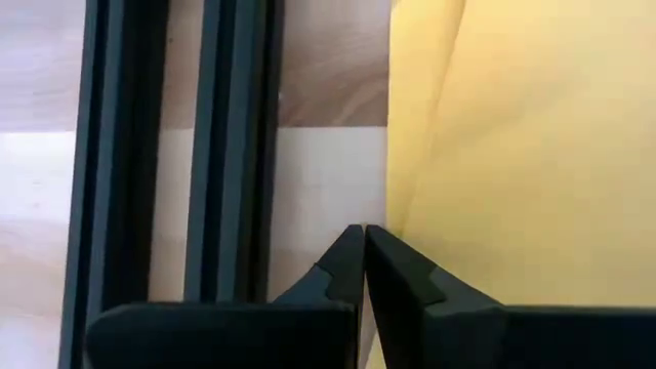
What distance separates the surface at (132, 68) from the camera? [mm] A rough figure will do. 134
How far from the camera would you say the surface at (32, 301) is? [mm] A rough figure will do. 153
Please tell me the depth of the surface at (501, 145) as seen from the camera. [mm] A rough figure will do. 99
